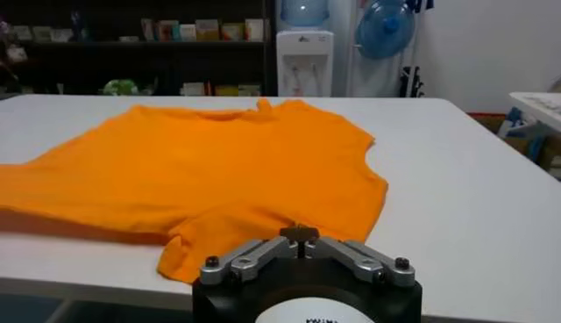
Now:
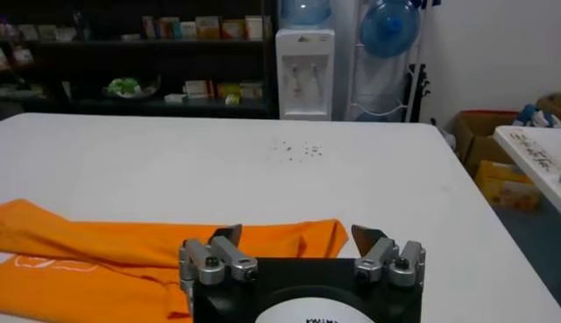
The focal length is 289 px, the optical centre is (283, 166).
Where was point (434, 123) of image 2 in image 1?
hidden
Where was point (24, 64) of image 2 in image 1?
[18, 62]
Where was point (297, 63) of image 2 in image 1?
[297, 62]
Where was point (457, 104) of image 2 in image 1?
hidden
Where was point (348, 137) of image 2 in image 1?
[365, 107]
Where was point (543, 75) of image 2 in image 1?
[528, 78]
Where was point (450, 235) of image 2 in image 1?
[486, 174]
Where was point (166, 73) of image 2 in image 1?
[163, 75]
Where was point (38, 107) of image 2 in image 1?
hidden
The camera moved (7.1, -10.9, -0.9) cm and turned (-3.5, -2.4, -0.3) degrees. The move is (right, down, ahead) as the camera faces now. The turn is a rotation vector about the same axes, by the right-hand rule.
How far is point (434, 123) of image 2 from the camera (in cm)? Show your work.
Match in image 1: hidden, so can't triangulate
Estimated depth: about 188.0 cm
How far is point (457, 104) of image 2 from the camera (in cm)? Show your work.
Match in image 1: hidden, so can't triangulate
Estimated depth: about 191.2 cm
